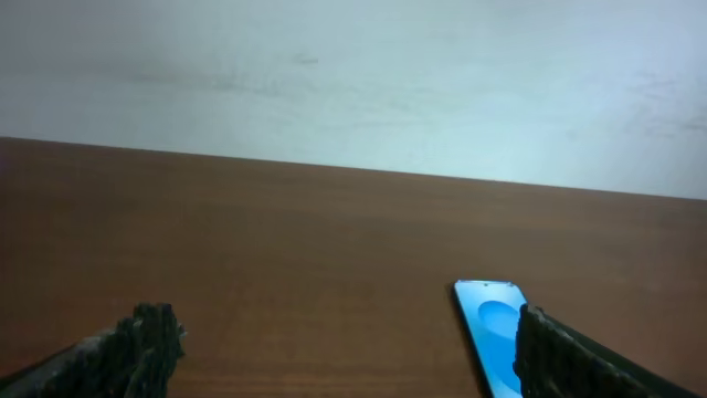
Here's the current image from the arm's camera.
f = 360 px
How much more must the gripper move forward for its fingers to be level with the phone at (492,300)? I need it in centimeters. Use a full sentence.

Looking down the gripper's axis, the fingertips are behind the phone at (492,300) by 21.6 centimeters.

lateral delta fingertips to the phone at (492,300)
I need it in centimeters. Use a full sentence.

The lateral move that lines the hand up with the phone at (492,300) is 14.3 centimeters right.

